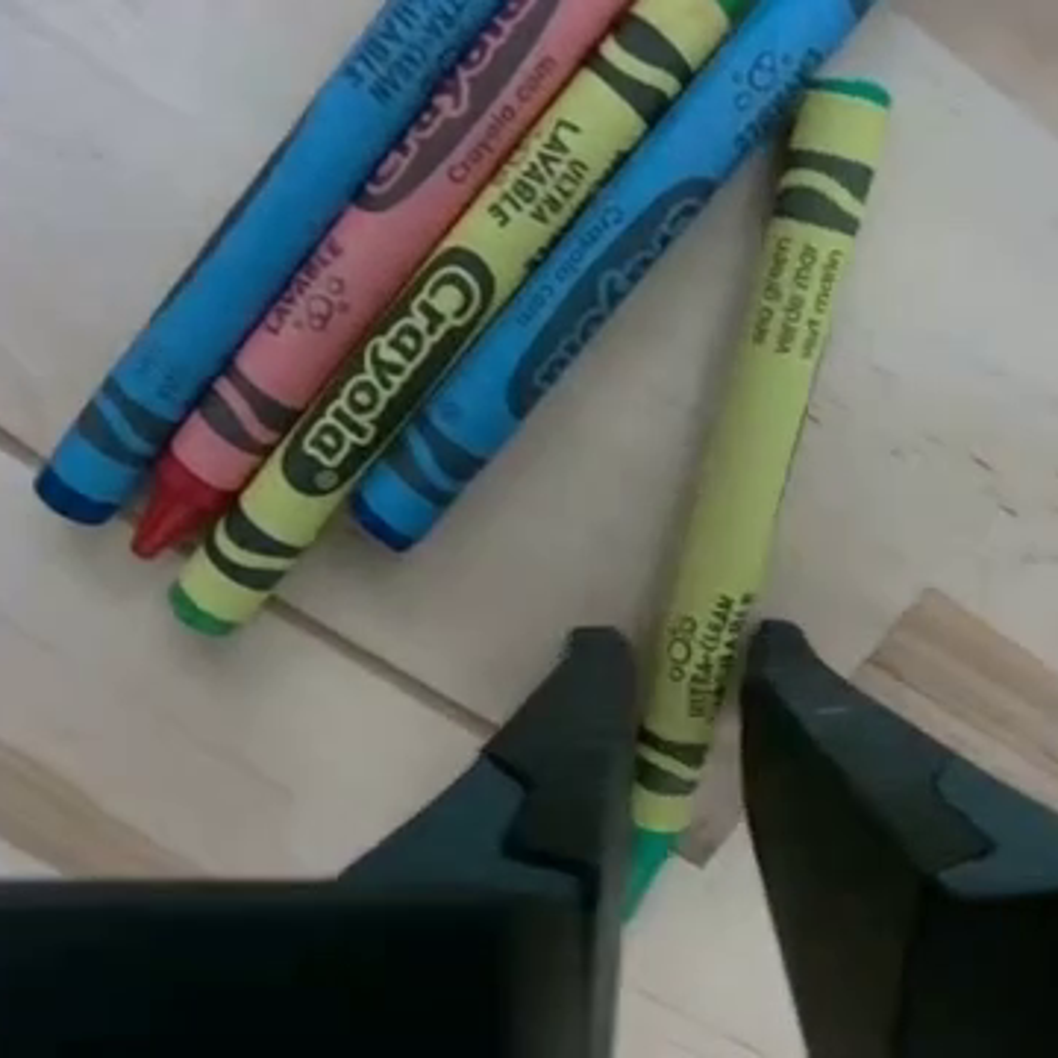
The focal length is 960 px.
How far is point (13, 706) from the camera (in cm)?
10.8
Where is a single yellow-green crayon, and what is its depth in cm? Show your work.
Location: (753, 442)
Endpoints: (628, 919), (851, 78)
Span in pixels = sqrt((851 - 628)^2 + (919 - 78)^2) = 870 px
Real span: about 9.4 cm
Depth = focal length * real span / span in pixels = 960 * 9.4 / 870 = 10.4 cm
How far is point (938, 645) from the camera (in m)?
0.110
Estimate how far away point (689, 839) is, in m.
0.116
